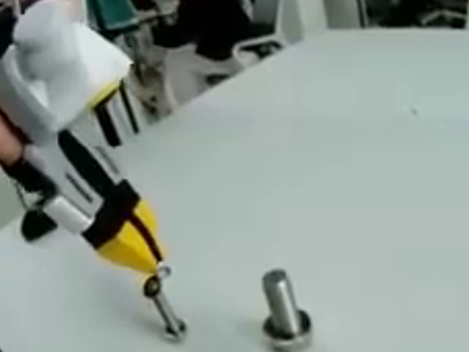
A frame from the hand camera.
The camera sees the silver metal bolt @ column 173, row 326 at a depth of 34.9 cm.
